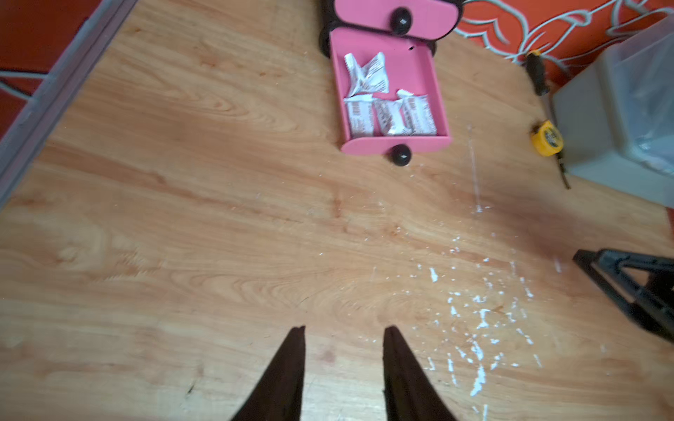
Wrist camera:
<question>how far is the white packet near <368, 76> away from the gripper tips</question>
<answer>35.8 cm</answer>
